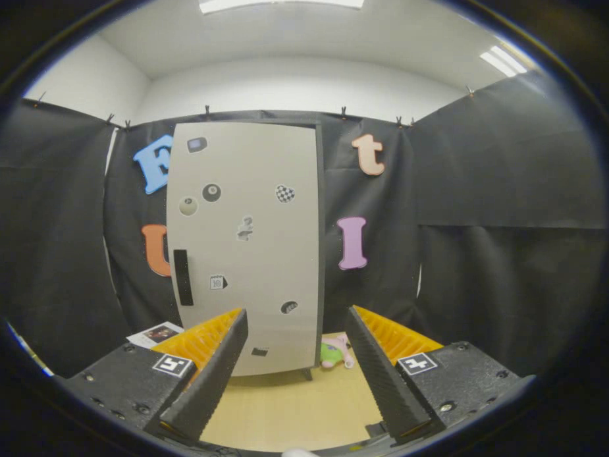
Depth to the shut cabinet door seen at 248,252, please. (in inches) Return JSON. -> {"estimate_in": 20.3}
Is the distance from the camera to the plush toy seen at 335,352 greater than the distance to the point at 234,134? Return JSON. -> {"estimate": true}
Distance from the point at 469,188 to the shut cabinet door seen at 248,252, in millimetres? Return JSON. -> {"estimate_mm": 1078}
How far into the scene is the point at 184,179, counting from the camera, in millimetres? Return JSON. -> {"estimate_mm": 460}
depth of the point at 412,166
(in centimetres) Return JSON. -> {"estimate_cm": 122.9}
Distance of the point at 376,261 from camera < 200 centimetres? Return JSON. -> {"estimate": true}
